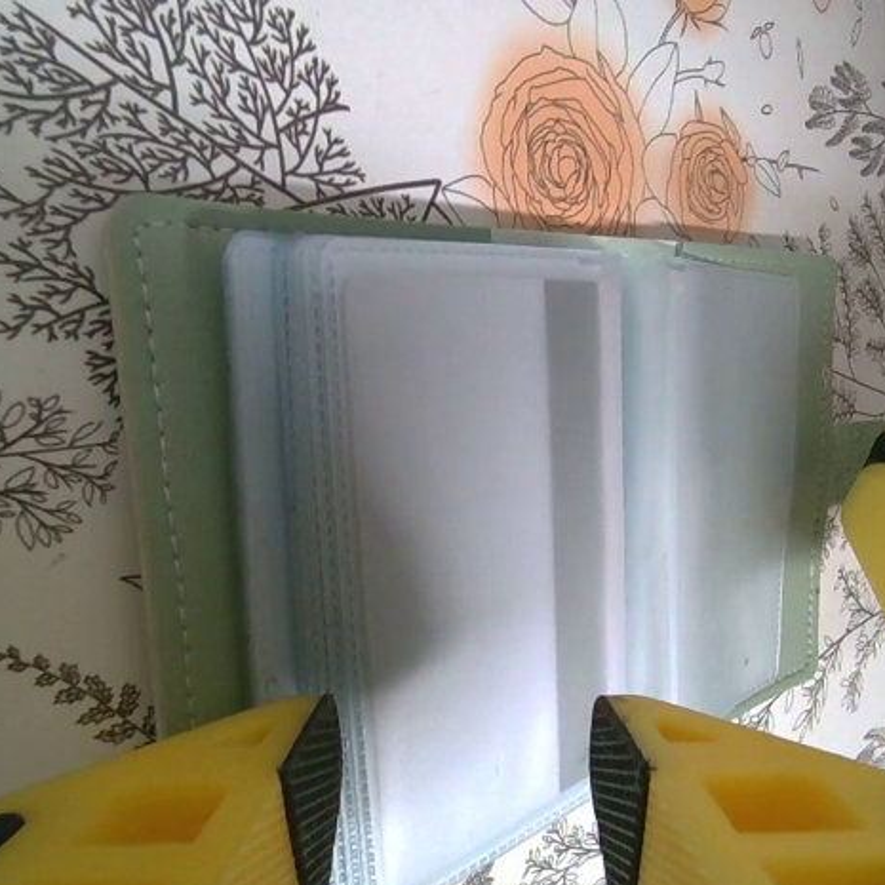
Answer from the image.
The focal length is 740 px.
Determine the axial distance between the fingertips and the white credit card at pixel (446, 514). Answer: 0.8 inches or so.
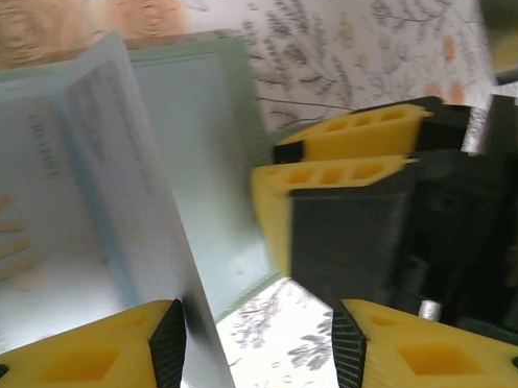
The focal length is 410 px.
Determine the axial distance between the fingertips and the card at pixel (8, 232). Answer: 0.6 inches or so.
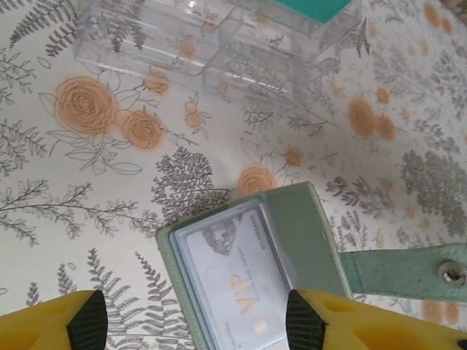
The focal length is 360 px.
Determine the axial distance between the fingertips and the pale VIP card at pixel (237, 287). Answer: 4.4 inches or so.
